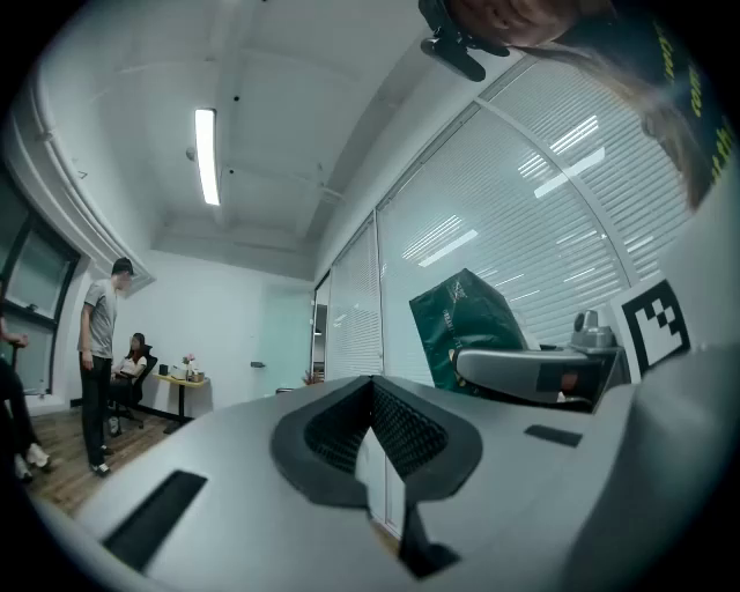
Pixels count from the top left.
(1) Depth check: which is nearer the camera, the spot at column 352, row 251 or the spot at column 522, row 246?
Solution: The spot at column 522, row 246.
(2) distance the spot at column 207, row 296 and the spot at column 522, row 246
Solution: 3.43 m.
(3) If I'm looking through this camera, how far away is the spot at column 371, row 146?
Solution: 1.71 m.
